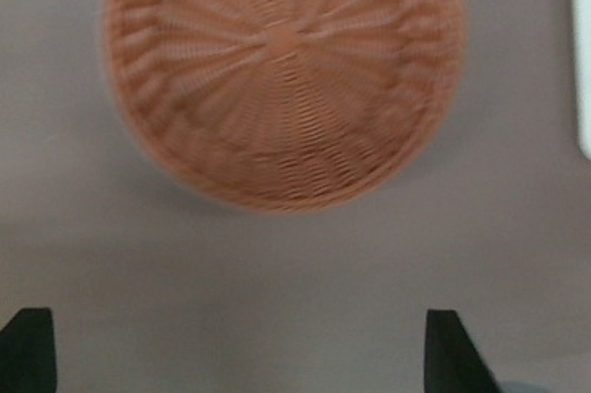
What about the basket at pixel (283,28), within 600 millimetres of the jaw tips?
yep
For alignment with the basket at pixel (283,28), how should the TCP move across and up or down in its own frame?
right: 7 millimetres, up: 64 millimetres
